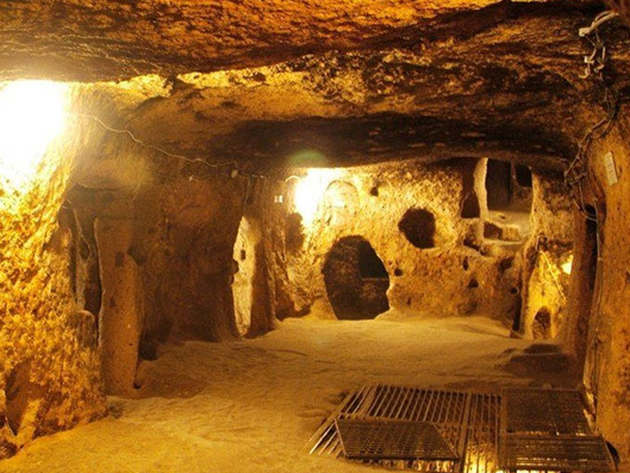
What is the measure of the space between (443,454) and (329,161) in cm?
523

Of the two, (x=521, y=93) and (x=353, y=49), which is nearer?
(x=353, y=49)

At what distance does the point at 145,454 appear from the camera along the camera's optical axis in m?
4.64

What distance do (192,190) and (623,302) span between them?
525cm

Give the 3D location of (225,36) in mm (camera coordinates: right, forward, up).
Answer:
(-376, 2837, 841)

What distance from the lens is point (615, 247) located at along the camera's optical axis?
5249mm

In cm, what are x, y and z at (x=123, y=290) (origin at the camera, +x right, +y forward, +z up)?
(-192, 665, -54)

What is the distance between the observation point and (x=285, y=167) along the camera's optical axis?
10106 mm

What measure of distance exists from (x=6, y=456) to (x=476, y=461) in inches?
128

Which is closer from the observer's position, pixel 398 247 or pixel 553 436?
pixel 553 436

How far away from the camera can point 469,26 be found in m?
3.20

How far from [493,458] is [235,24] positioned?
372 centimetres

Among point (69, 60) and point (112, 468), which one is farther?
point (112, 468)

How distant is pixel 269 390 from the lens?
682 centimetres

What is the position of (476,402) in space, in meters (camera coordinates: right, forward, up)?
(1.56, 6.40, -1.60)

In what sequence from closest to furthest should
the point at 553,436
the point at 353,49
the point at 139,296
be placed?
1. the point at 353,49
2. the point at 553,436
3. the point at 139,296

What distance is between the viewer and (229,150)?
7.95m

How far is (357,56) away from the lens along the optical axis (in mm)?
4506

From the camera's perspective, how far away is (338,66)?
474 centimetres

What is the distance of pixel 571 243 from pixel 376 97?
20.3 ft

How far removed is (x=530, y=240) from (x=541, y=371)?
4.28 metres

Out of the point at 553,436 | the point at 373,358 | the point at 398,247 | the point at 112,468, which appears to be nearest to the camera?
the point at 112,468

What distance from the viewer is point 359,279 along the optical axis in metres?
15.4
